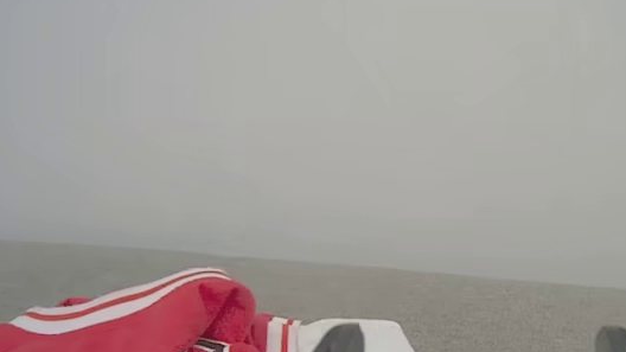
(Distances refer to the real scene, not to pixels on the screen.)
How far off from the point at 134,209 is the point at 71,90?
135 millimetres

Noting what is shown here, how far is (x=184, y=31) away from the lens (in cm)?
62.8

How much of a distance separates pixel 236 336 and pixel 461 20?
37.5 cm

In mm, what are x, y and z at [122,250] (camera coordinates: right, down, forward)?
(-157, 66, 555)

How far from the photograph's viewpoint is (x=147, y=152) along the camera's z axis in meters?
0.689

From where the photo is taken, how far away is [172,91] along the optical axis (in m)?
0.655

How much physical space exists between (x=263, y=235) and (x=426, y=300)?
0.996 ft

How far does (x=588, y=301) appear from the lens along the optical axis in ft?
1.280

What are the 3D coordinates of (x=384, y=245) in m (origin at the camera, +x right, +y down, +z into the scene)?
(0.076, 0.076, 0.635)

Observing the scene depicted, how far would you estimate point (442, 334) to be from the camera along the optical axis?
1.180 feet

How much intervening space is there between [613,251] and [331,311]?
1.075 feet

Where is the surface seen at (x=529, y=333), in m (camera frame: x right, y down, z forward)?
(0.135, 0.101, 0.350)

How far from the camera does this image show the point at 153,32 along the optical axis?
2.094ft

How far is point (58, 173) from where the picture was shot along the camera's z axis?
0.734 meters

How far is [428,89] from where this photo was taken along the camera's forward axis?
0.566m

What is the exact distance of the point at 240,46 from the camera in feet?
2.019

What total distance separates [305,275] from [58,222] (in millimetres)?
398
